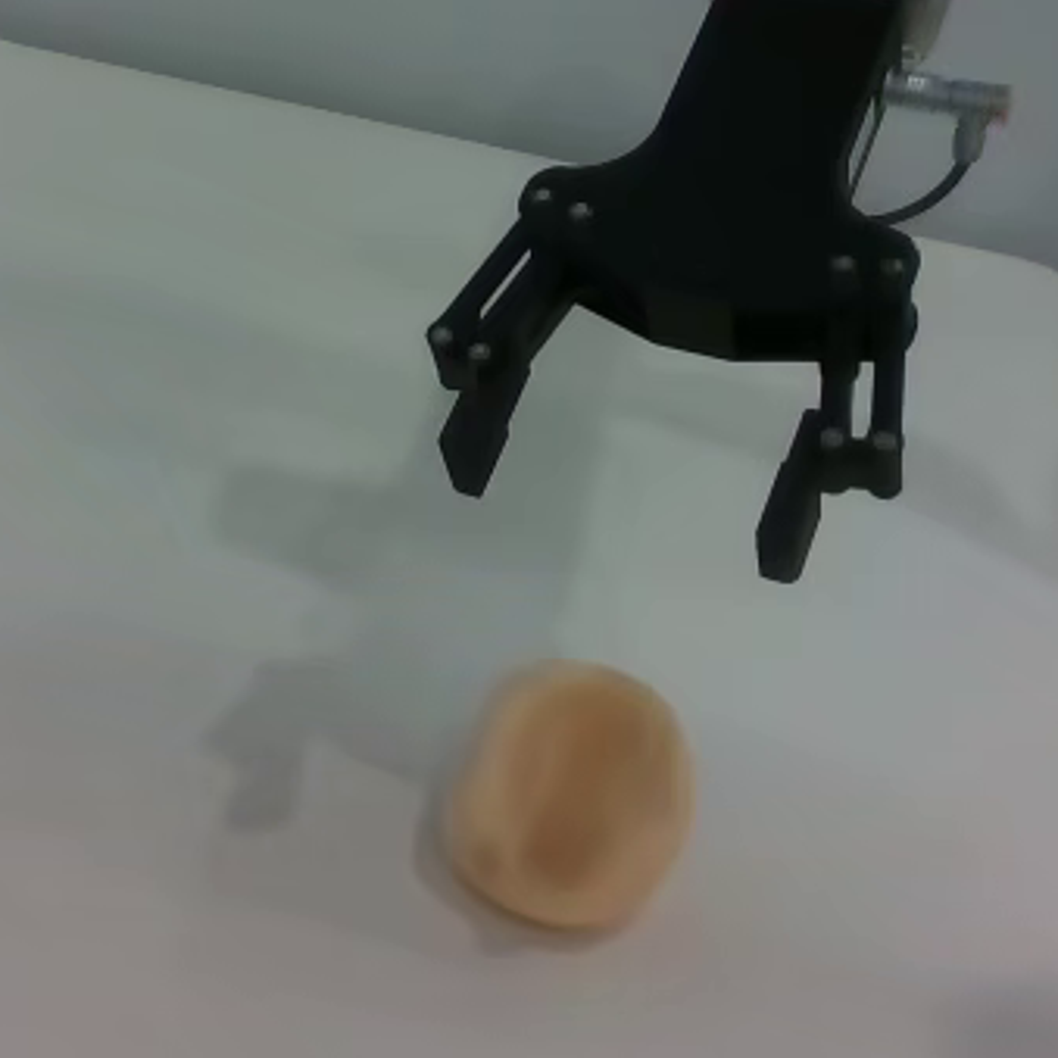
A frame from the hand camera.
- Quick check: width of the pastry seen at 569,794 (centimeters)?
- 5.5 centimeters
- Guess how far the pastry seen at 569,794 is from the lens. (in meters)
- 0.458 meters
